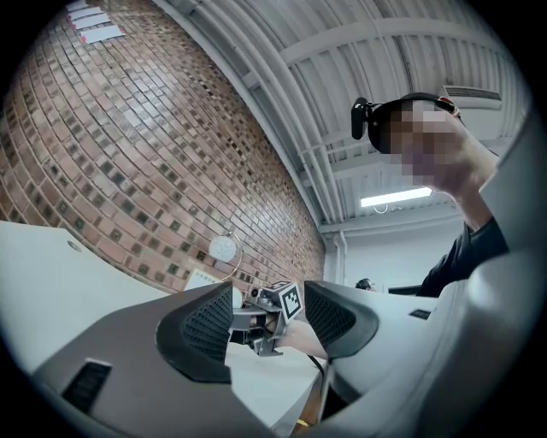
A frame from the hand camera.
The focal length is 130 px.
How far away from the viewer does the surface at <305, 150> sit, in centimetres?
approx. 153.3 centimetres

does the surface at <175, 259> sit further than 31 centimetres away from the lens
yes

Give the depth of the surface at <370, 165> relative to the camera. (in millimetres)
approx. 1609 millimetres

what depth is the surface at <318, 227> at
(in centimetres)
approx. 271.0 centimetres

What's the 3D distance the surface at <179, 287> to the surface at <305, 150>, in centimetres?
approx. 181.4 centimetres

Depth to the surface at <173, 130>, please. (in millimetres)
approx. 525 millimetres

